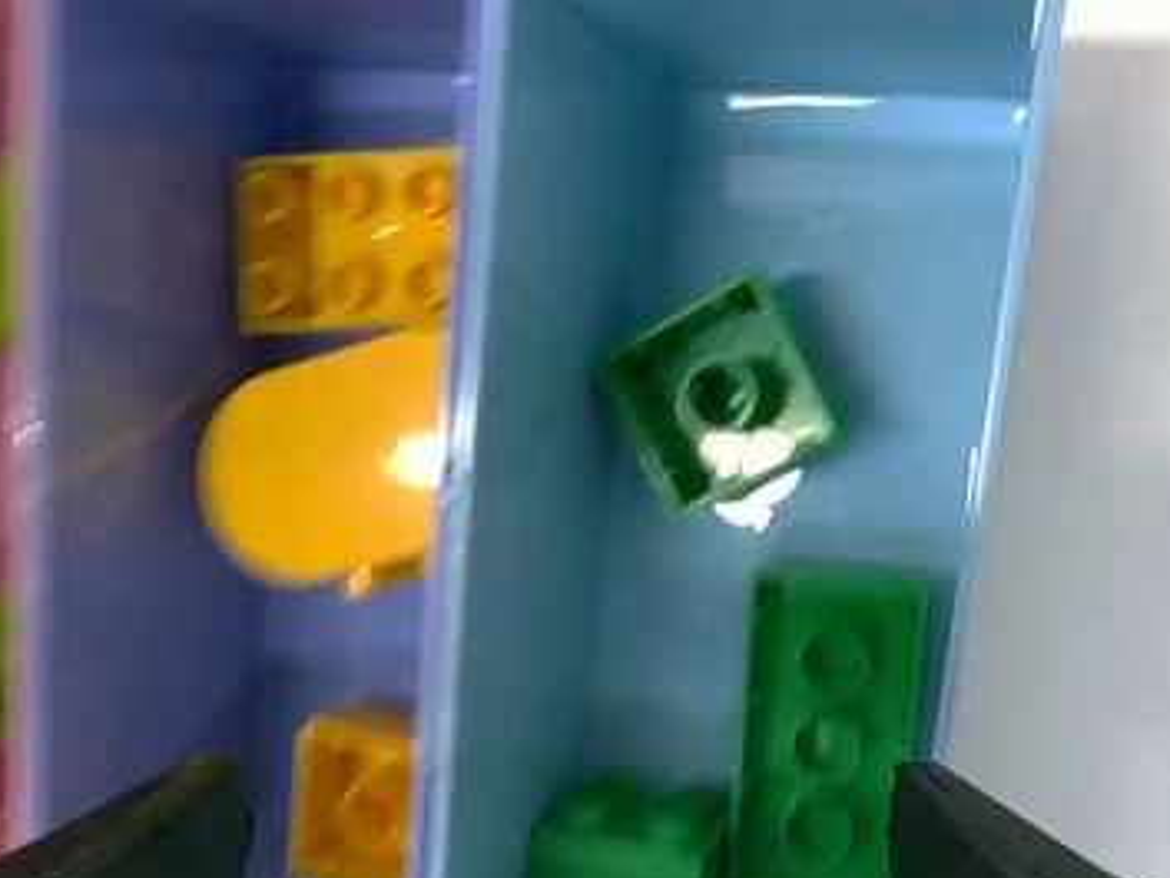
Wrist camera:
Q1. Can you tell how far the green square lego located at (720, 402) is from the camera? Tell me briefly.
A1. Estimated at 0.230 metres.

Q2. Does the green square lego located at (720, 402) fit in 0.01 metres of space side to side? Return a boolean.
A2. false

